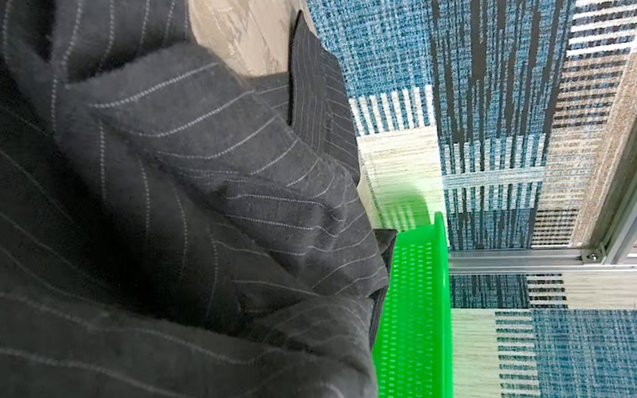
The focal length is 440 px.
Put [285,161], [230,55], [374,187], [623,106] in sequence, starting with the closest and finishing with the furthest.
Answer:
[285,161], [230,55], [623,106], [374,187]

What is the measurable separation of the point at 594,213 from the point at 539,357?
245 millimetres

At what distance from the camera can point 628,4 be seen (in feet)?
1.413

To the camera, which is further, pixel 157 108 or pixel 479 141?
pixel 479 141

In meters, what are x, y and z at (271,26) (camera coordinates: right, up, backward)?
(-0.037, 0.122, -0.339)

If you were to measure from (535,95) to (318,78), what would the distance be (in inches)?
11.55

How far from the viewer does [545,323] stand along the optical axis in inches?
30.12

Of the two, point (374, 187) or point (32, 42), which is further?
point (374, 187)

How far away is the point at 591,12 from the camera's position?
17.40 inches

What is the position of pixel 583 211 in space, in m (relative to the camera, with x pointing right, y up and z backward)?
(0.426, -0.021, -0.701)

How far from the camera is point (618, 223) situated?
67.4 cm

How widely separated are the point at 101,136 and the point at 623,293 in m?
0.879

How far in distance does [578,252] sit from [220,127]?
0.833 metres

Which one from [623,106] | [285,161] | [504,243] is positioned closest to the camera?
[285,161]

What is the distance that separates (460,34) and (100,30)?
1.448 feet

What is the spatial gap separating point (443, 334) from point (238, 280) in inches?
18.55

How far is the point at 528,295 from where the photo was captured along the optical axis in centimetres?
79.9

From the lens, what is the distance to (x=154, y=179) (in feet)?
0.424

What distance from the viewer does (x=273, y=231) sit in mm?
174

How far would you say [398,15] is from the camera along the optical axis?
0.467 metres

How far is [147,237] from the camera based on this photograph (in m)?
0.131

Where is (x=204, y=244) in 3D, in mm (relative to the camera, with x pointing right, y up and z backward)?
(-37, -14, -141)

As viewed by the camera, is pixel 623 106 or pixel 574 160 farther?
pixel 574 160
